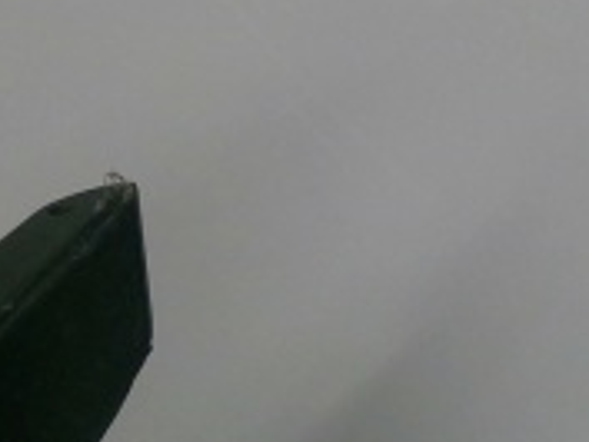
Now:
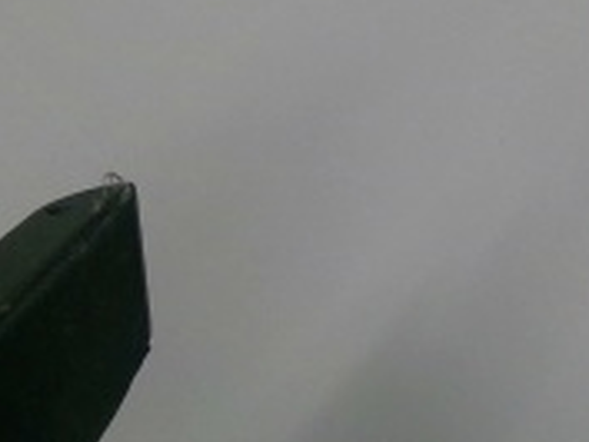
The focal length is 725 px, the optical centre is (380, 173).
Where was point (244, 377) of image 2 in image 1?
[463, 280]
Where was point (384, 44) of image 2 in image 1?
[574, 26]
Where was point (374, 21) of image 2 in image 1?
[564, 5]
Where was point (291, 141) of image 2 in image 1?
[494, 95]
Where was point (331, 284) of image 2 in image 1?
[536, 215]
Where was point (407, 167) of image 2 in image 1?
out of view
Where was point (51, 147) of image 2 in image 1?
[279, 73]
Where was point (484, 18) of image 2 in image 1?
out of view
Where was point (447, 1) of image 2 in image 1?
out of view
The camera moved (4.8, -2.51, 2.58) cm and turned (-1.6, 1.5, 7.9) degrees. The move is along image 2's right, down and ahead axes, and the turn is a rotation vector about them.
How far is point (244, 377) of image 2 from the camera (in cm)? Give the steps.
Match in image 1: (463, 280)
Lens distortion: small
Corrected for the turn = (463, 280) rotated by (1.6, -1.5, -7.9) degrees = (456, 248)
Disparity in x = 456 - 244 = 212 px
Pixels from centre = 456 - 380 = 76 px
Depth = (focal length * move right - pixels from centre * move ahead) / disparity = (725 * 4.8 - 76 * 2.58) / 212 = (3480 - 196.08) / 212 = 3283.92 / 212 = 15.5 cm
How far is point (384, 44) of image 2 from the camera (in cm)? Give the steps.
Match in image 1: (574, 26)
Lens distortion: small
Corrected for the turn = (574, 26) rotated by (1.6, -1.5, -7.9) degrees = (532, -18)
Disparity in x = 532 - 384 = 148 px
Pixels from centre = 532 - 380 = 152 px
Depth = (focal length * move right - pixels from centre * move ahead) / disparity = (725 * 4.8 - 152 * 2.58) / 148 = (3480 - 392.16) / 148 = 3087.84 / 148 = 20.9 cm
